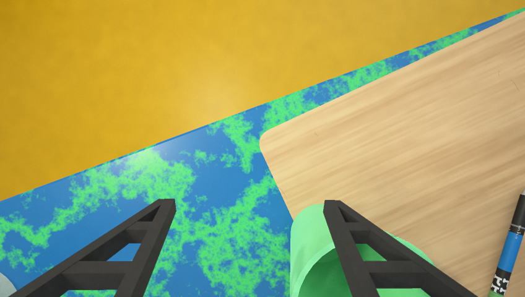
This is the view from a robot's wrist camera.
Gripper needs to face the pen. What's the shift across and up/down, in m? No need to be exact. 0.22 right; 0.13 down
Which way should you move, and how far in each direction, so you point directly at the cup, in m? No need to be exact. 0.06 right; 0.14 down
how far in front of the tool tip is the surface at (520, 63), along the approach
Use m. No need to be exact. Just the number. 0.17
what's the side-to-side gap from the fingers to the surface at (468, 196)
Use m. No need to be exact. 0.19 right
What's the fingertip-to-target distance if the target is the surface at (496, 211), in m? No need to be exact. Just the number. 0.27
what is distance of the cup to the camera
Use m. No need to be exact. Just the number. 0.23
Relative to where the hand is now, is the surface at (520, 63) left or right? right
